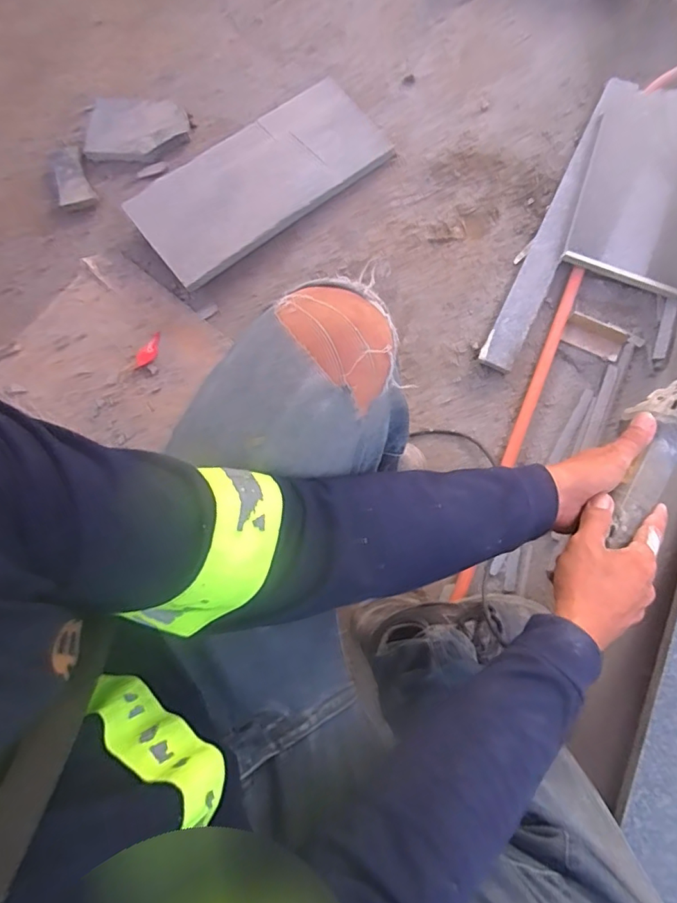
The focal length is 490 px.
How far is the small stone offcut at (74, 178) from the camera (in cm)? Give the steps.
Edge pixels: (59, 149), (82, 209)
Physical size: about 11.5 cm
Apparent size = sqrt((82 - 59)^2 + (209 - 149)^2) = 64 px
Distance = focal length * physical size / apparent size = 490 * 11.5 / 64 = 88.0 cm
